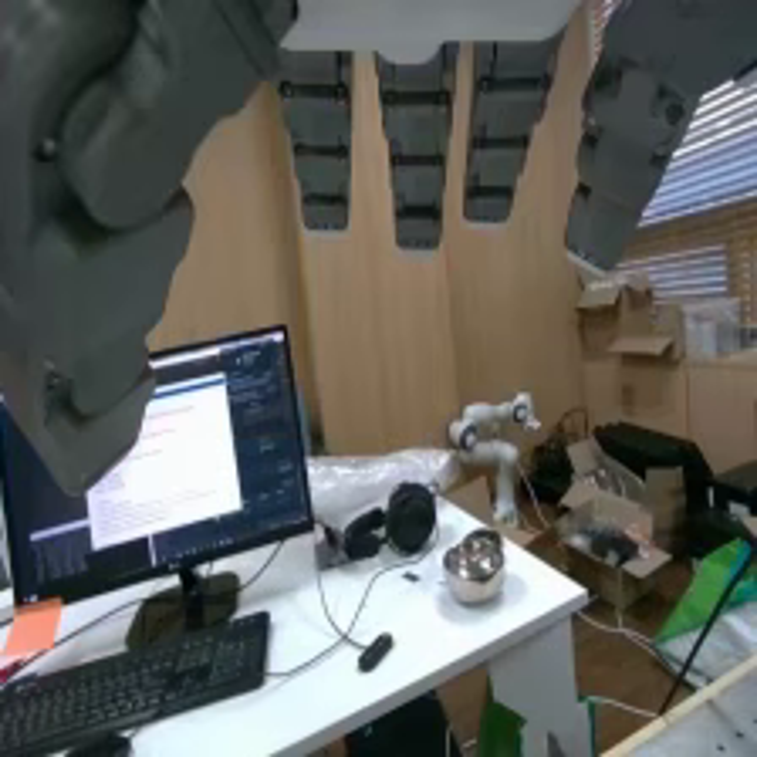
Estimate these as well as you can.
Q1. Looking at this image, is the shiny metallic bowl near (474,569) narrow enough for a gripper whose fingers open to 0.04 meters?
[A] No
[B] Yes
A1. [A]

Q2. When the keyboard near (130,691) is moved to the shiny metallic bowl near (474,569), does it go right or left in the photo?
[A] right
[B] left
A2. [A]

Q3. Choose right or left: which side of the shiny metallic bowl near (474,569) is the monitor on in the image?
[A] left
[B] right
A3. [A]

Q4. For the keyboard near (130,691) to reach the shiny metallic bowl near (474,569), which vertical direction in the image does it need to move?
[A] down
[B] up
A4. [B]

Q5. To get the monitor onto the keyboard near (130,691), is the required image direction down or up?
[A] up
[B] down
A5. [B]

